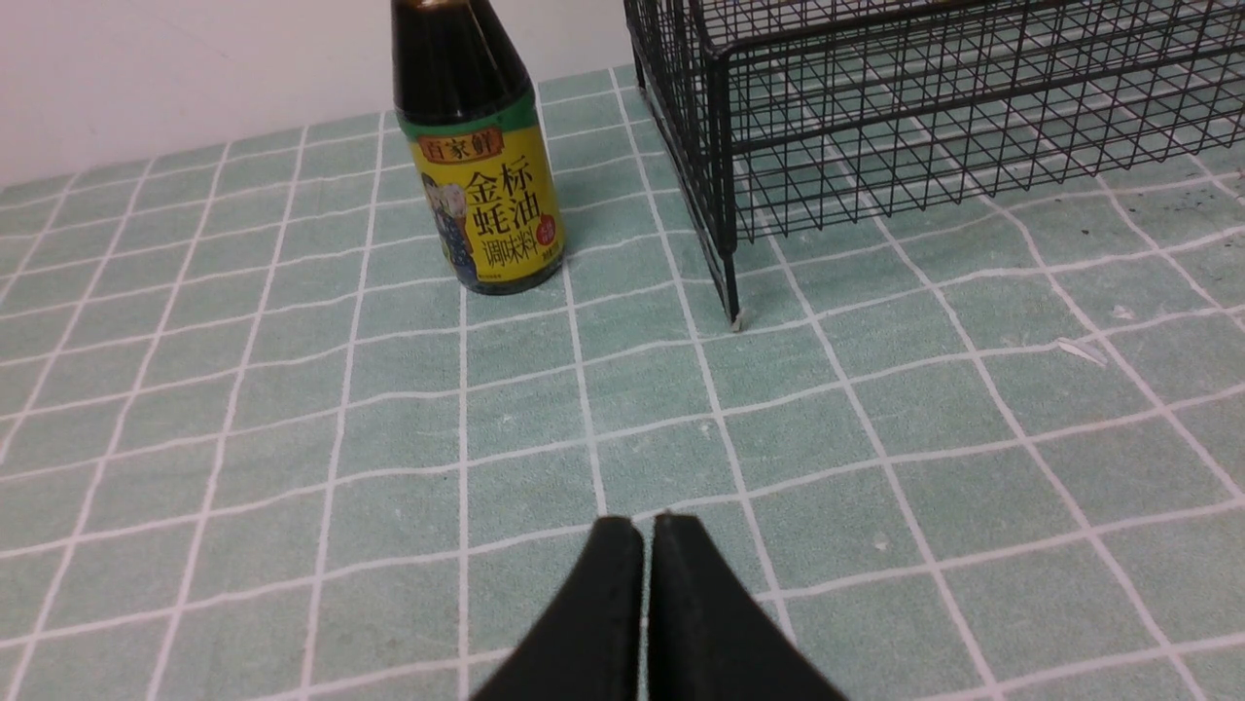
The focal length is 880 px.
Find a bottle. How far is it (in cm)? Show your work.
Location: (464, 95)
Edges: (412, 155), (539, 127)
Size in the image = √((539 - 412)² + (155 - 127)²) = 130 px
True size ≈ 5.2 cm
Depth = focal length · true size / size in the image = 880 · 5.2 / 130 = 35.2 cm
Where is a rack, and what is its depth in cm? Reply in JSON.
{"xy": [944, 81], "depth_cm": 48.9}
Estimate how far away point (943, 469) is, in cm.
29.2
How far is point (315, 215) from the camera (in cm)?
47.3
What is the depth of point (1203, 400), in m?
0.301
